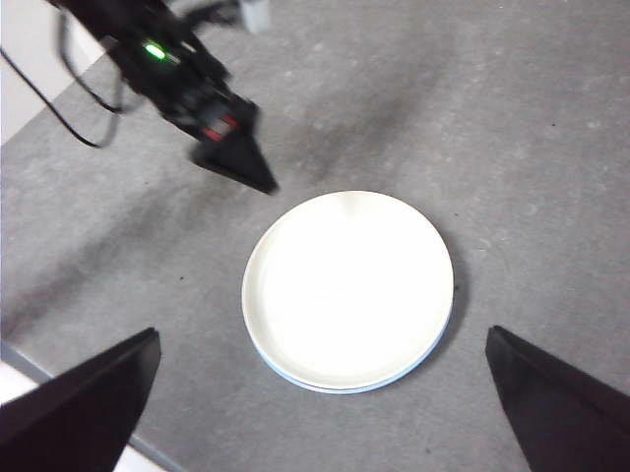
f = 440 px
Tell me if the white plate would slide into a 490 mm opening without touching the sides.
yes

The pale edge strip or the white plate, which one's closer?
the white plate

